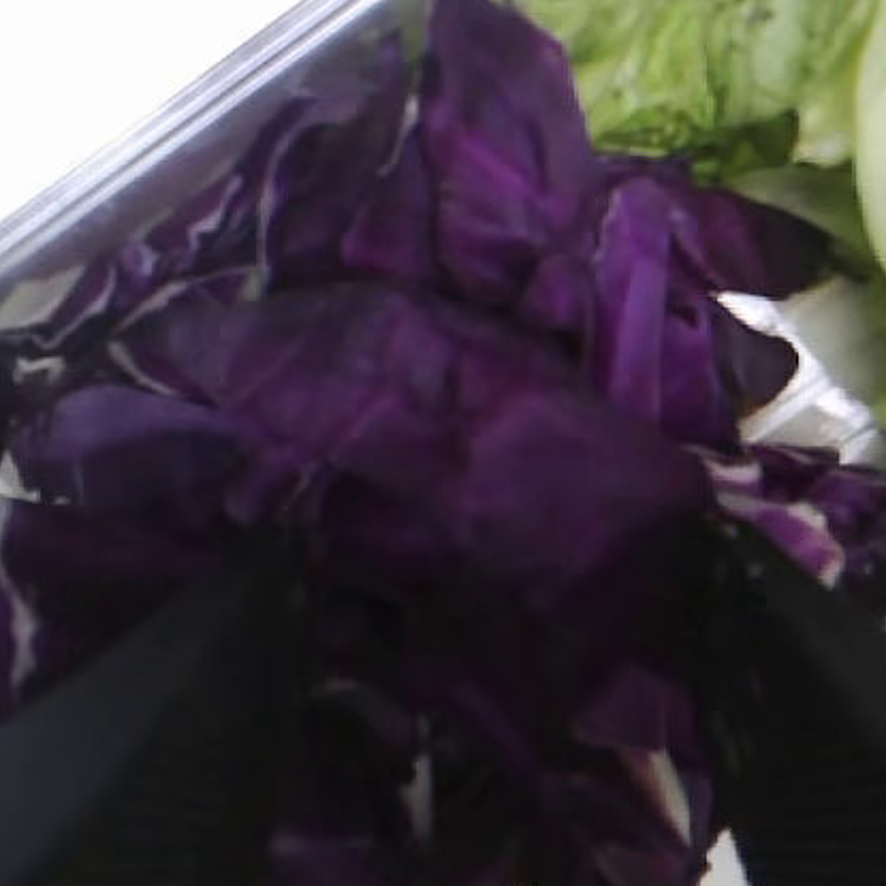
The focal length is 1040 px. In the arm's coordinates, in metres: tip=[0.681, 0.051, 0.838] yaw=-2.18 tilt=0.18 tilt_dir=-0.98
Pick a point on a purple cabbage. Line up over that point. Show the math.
Purple cabbage: at (430, 428)
Spot straight below the gripper: (501, 579)
Error right in the picture ≈ -0.008 m
Error up in the picture ≈ 0.018 m
Picture right, in the arm's axes = (cos(yaw), sin(yaw)) = (cos(-2.18), sin(-2.18)) = (-0.572, -0.820)
Picture up, in the arm's axes = (-sin(yaw), cos(yaw)) = (0.820, -0.572)
Move = error right × picture right + error up × picture up = -0.008 × (-0.572, -0.820) + 0.018 × (0.820, -0.572) = (0.019, -0.004) m
Target = tip + move = (0.681, 0.051) + (0.019, -0.004) = (0.700, 0.047) m
Length of the move = √(0.019² + (-0.004)²) = 0.019 m
Lined up before the move (within 0.02 m)? 0.019 < 0.02, so yes
